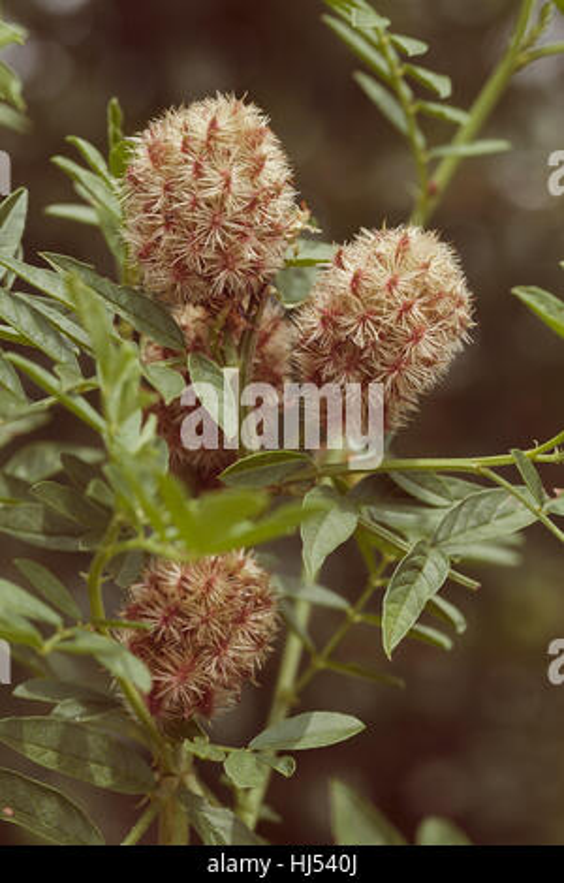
<question>Now find how far the bristly seed pod near [209, 201] is from the green leaf near [126, 303]. [m]</question>
<answer>0.02 m</answer>
<question>Can you estimate how wide the bristly seed pod near [209, 201] actually is?
A: 0.10 m
B: 0.03 m
C: 0.20 m
D: 0.05 m</question>
<answer>B</answer>
